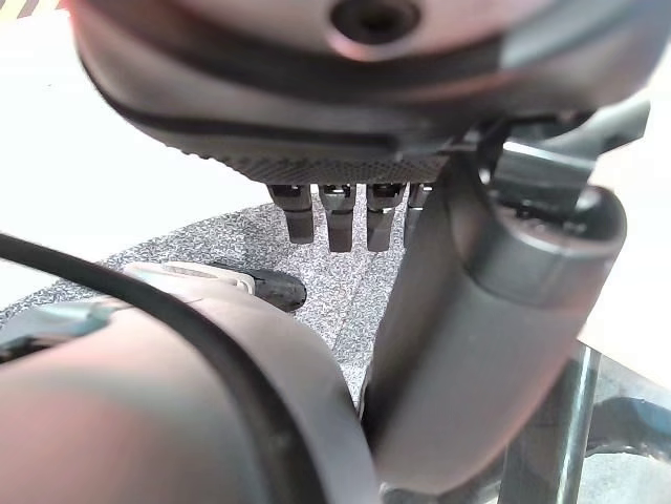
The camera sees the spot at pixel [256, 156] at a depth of 0.069 m.
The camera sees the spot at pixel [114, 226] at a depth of 0.552 m.
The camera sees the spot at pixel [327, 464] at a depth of 0.074 m.
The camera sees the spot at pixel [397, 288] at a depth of 0.080 m.
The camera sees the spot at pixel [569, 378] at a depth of 0.376 m.
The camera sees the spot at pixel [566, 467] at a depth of 0.371 m.
